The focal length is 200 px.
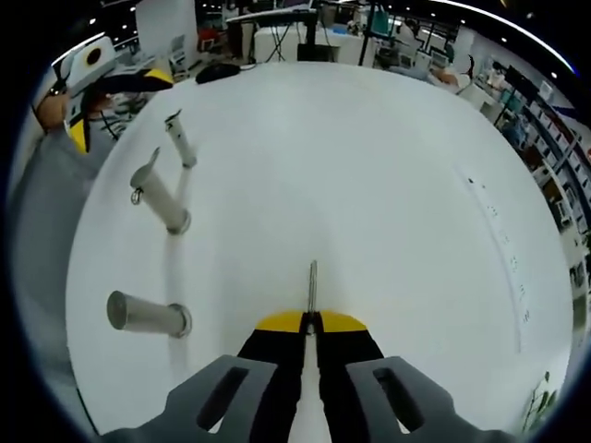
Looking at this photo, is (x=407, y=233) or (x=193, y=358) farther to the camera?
(x=407, y=233)

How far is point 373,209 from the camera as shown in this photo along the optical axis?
6.52 inches

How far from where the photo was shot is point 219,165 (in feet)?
0.599

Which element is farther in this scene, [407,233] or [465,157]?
[465,157]

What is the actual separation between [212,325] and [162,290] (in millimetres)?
52

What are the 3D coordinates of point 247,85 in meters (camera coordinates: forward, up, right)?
(0.298, 0.274, -0.113)

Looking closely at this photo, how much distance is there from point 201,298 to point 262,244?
0.063 metres

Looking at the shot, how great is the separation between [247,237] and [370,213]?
0.104 meters

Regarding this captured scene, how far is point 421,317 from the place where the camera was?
0.397ft

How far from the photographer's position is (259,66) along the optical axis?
14.64 inches

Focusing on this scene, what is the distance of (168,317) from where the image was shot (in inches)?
3.43

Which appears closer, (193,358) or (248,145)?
(193,358)

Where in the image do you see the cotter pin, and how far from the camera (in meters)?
(312,285), 0.129 meters

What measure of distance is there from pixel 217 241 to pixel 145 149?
0.713 feet

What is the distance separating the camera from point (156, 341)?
3.86 inches

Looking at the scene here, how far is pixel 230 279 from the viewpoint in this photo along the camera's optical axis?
0.129 m

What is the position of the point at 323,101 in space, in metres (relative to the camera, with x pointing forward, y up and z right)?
(0.265, 0.198, 0.030)

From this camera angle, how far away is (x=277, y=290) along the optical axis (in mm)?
128
